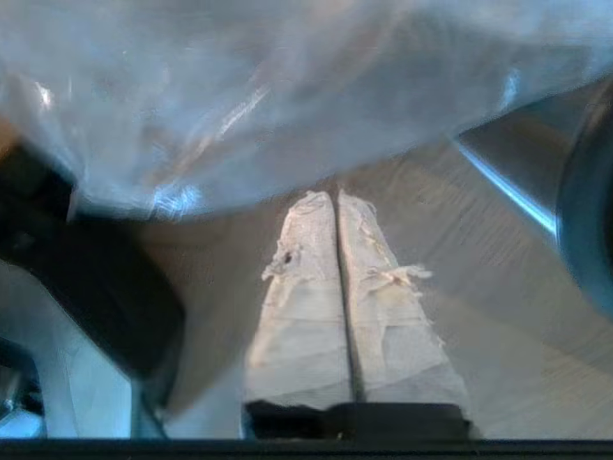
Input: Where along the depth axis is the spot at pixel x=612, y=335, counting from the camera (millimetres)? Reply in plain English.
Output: I'd say 594 millimetres.
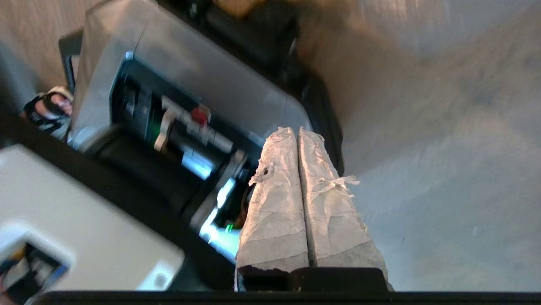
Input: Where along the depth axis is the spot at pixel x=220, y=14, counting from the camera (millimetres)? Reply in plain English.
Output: I'd say 354 millimetres.
